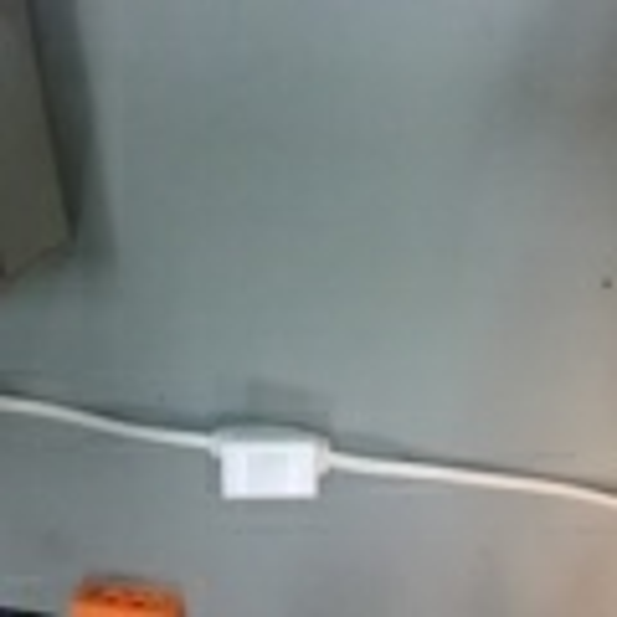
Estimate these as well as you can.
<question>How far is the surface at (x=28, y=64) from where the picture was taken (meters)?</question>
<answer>Close to 0.315 meters.</answer>
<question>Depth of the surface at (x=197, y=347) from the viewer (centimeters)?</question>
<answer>37.3 centimeters or so.</answer>
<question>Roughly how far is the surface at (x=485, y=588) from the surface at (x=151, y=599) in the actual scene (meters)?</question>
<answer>About 0.182 meters, straight-line.</answer>
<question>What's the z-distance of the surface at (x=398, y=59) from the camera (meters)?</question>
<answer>The camera is 0.312 meters from the surface at (x=398, y=59).</answer>
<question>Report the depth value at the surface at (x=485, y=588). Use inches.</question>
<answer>Depth: 15.7 inches.</answer>
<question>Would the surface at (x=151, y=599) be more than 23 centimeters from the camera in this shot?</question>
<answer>Yes.</answer>
